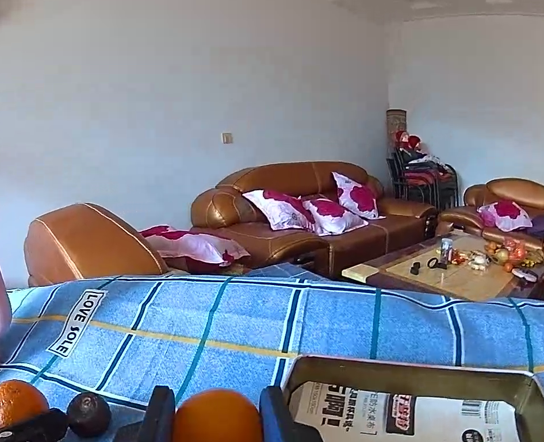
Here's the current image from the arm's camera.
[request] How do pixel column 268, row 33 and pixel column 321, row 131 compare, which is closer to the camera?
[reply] pixel column 268, row 33
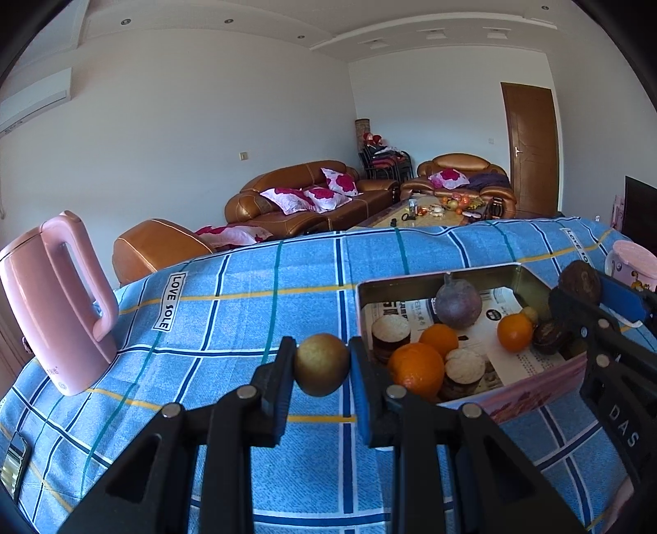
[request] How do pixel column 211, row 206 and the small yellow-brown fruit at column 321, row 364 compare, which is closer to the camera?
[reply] small yellow-brown fruit at column 321, row 364
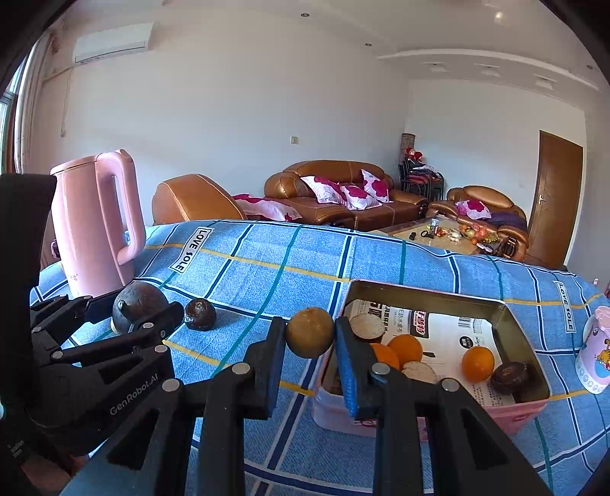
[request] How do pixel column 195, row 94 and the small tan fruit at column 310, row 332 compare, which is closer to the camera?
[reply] small tan fruit at column 310, row 332
